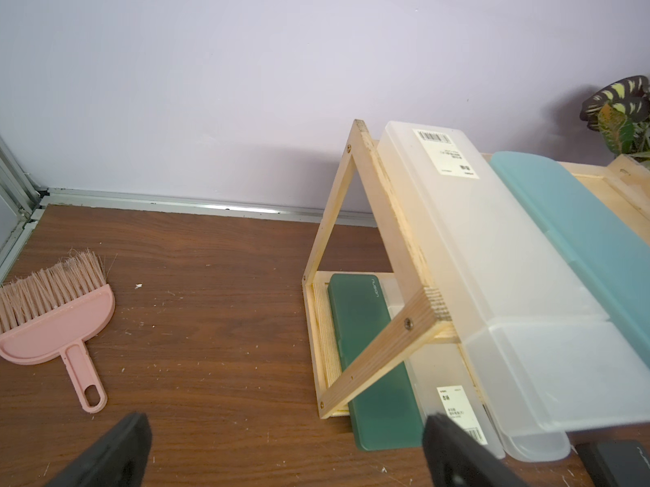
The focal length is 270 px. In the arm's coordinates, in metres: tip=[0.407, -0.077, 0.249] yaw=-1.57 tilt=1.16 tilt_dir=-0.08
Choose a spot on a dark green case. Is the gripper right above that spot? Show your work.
Dark green case: at (383, 410)
Spot straight below the gripper: (247, 469)
Offset right in the image ≈ 0.135 m
Offset up in the image ≈ 0.045 m
Image right, in the arm's axes = (cos(yaw), sin(yaw)) = (cos(-1.57), sin(-1.57)) = (0.001, -1.000)
Image up, in the arm's axes = (-sin(yaw), cos(yaw)) = (1.000, 0.001)
Move = offset right * image right + offset up * image up = 0.135 * (0.001, -1.000) + 0.045 * (1.000, 0.001) = (0.045, -0.135) m
Target = tip + move = (0.407, -0.077) + (0.045, -0.135) = (0.452, -0.212) m
Length of the move = sqrt(0.045^2 + (-0.135)^2) = 0.142 m
Lined up (within 0.02 m)? 0.142 >= 0.02, so no
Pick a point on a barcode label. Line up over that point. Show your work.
Barcode label: at (456, 403)
Spot straight below the gripper: (247, 469)
Offset right in the image ≈ 0.218 m
Offset up in the image ≈ 0.052 m
Image right, in the arm's axes = (cos(yaw), sin(yaw)) = (cos(-1.57), sin(-1.57)) = (0.001, -1.000)
Image up, in the arm's axes = (-sin(yaw), cos(yaw)) = (1.000, 0.001)
Move = offset right * image right + offset up * image up = 0.218 * (0.001, -1.000) + 0.052 * (1.000, 0.001) = (0.052, -0.218) m
Target = tip + move = (0.407, -0.077) + (0.052, -0.218) = (0.459, -0.295) m
Length of the move = sqrt(0.052^2 + (-0.218)^2) = 0.224 m
Lined up before moving (within 0.02 m)? 0.224 >= 0.02, so no
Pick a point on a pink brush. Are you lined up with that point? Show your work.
Pink brush: at (53, 308)
Spot straight below the gripper: (247, 469)
Offset right in the image ≈ -0.249 m
Offset up in the image ≈ 0.148 m
Image right, in the arm's axes = (cos(yaw), sin(yaw)) = (cos(-1.57), sin(-1.57)) = (0.001, -1.000)
Image up, in the arm's axes = (-sin(yaw), cos(yaw)) = (1.000, 0.001)
Move = offset right * image right + offset up * image up = -0.249 * (0.001, -1.000) + 0.148 * (1.000, 0.001) = (0.148, 0.249) m
Target = tip + move = (0.407, -0.077) + (0.148, 0.249) = (0.555, 0.172) m
Length of the move = sqrt(0.148^2 + 0.249^2) = 0.290 m
Lined up (within 0.02 m)? 0.290 >= 0.02, so no
